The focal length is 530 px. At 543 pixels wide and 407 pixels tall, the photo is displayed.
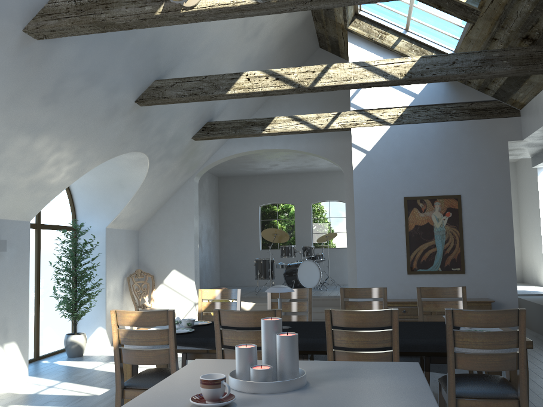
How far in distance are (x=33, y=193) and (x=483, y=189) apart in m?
5.59

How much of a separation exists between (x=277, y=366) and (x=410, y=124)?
5.89 meters

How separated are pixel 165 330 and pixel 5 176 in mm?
2746

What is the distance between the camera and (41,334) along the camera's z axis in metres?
7.23

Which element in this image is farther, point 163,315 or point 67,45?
point 67,45

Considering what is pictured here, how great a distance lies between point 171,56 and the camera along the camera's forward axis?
5.80 m

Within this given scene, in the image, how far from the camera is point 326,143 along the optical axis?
8.79 m

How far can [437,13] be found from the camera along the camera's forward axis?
6420 mm

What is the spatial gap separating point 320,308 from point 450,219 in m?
3.62

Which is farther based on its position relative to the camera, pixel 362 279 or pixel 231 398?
pixel 362 279

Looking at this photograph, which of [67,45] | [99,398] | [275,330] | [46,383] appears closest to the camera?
[275,330]

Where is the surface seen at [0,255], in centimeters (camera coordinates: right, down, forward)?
(-295, 57, 571)

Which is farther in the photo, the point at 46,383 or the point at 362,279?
the point at 362,279

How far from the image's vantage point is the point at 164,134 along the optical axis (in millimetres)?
7120

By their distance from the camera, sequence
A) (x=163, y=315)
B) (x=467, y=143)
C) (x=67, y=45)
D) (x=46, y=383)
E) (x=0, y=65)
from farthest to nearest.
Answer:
1. (x=467, y=143)
2. (x=46, y=383)
3. (x=67, y=45)
4. (x=0, y=65)
5. (x=163, y=315)

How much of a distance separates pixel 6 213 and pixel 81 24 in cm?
276

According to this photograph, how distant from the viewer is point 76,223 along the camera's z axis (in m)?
7.40

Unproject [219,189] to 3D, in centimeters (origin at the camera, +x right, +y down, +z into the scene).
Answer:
(-143, -37, 1442)

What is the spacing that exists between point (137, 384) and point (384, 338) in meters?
1.76

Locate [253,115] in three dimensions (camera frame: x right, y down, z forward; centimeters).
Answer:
(-30, -151, 905)

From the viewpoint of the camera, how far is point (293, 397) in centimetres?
182

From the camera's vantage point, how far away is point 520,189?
504 inches

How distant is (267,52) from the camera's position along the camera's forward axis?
7569 mm
